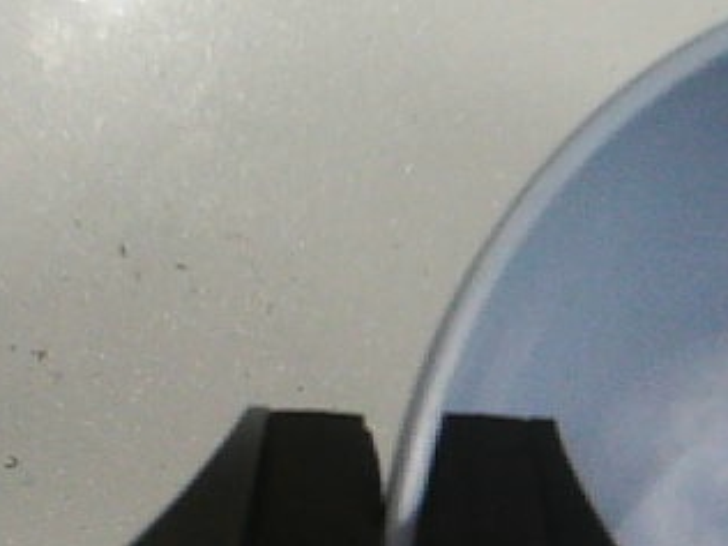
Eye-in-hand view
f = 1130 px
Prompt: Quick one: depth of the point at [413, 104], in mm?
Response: Around 255 millimetres.

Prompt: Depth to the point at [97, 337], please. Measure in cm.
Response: Roughly 24.6 centimetres.

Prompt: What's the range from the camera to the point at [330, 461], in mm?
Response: The point at [330, 461] sits about 107 millimetres away.

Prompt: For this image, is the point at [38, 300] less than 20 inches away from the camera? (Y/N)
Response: Y

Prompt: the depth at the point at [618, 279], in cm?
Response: Approximately 15.3 centimetres.

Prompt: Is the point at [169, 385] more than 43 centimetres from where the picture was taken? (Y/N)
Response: N

